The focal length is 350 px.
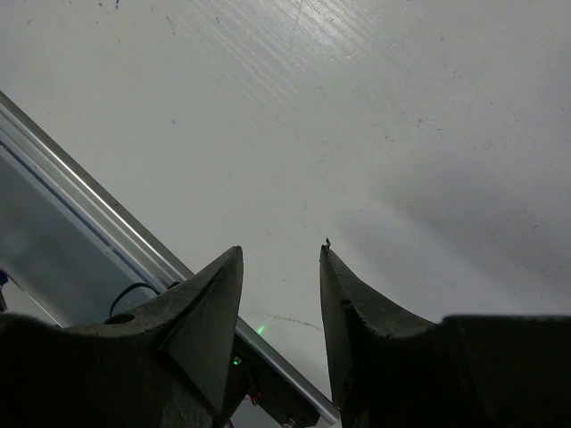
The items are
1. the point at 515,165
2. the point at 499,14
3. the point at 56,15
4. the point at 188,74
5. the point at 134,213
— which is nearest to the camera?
the point at 499,14

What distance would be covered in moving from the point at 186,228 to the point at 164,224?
1.13 inches

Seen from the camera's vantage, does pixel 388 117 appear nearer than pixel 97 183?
Yes

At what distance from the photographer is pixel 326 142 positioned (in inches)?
7.31

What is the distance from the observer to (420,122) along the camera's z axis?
0.511ft

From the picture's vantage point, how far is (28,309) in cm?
82.0

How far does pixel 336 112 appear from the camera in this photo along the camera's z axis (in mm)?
174

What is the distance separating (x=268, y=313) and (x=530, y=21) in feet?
0.85

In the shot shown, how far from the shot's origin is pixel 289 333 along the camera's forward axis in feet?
0.99

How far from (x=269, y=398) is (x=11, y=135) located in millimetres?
399

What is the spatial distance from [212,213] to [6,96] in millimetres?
266

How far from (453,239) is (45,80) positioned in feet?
1.10

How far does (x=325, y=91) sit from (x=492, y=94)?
0.239 feet

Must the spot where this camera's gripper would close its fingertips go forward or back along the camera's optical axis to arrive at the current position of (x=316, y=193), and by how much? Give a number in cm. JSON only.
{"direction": "forward", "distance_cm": 5.8}

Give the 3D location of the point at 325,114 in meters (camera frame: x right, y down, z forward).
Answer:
(0.016, -0.050, 0.178)

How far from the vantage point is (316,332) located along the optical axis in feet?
0.92

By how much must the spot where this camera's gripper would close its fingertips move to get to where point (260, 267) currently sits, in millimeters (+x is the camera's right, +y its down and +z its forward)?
(-20, 25, 124)

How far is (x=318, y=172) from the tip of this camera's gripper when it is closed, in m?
0.07

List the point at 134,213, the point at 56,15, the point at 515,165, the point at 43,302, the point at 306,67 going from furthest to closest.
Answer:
the point at 43,302
the point at 134,213
the point at 56,15
the point at 306,67
the point at 515,165

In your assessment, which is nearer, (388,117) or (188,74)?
(388,117)

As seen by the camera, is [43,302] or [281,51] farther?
[43,302]

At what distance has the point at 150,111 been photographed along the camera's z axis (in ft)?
0.80

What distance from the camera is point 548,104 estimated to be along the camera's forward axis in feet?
0.42

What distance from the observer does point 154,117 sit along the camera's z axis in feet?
0.81

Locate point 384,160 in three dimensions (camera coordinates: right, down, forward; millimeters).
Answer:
(45, -26, 174)

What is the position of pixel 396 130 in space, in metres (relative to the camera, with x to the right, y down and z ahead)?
(0.048, -0.038, 0.163)

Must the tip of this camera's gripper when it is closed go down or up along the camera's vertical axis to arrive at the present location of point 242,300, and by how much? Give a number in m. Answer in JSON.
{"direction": "down", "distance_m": 0.060}
